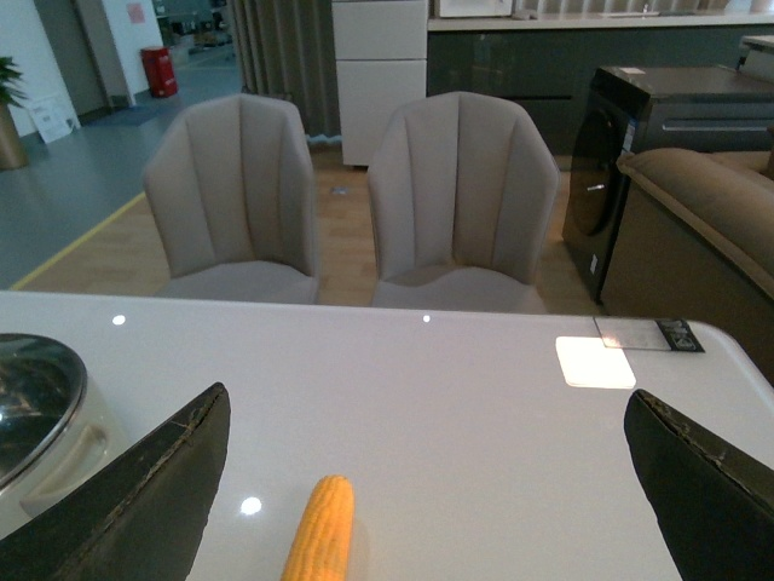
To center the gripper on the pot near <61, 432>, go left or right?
left
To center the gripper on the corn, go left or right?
left
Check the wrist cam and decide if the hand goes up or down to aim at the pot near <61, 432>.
down
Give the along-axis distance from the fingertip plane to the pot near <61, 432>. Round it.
19 centimetres
